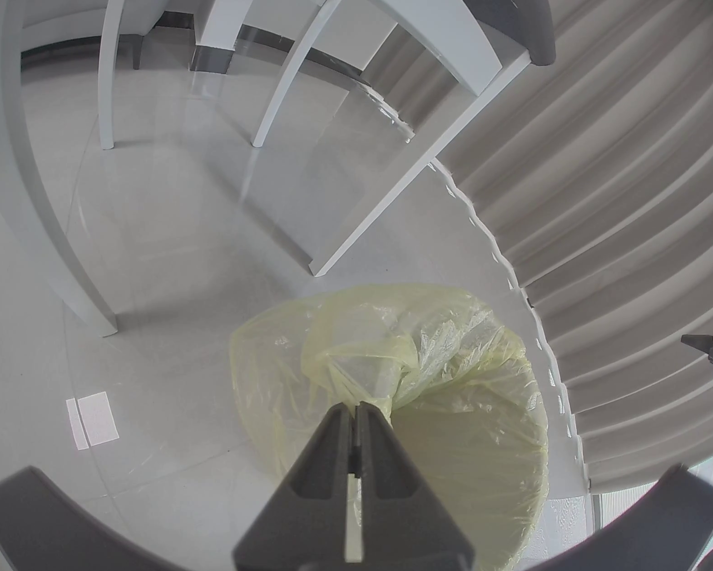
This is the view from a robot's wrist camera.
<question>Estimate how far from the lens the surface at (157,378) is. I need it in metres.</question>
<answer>The camera is 0.216 metres from the surface at (157,378).</answer>
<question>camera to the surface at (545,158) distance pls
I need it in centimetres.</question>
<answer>Somewhere near 87.6 centimetres.</answer>
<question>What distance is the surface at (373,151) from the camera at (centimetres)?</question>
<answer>The depth is 87.0 centimetres.</answer>
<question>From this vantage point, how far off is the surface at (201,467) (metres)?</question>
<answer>It's 0.196 metres away.</answer>
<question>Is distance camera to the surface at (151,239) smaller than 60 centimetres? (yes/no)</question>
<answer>Yes.</answer>
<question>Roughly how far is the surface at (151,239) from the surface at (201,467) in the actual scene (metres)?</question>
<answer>Straight line: 0.319 metres.</answer>
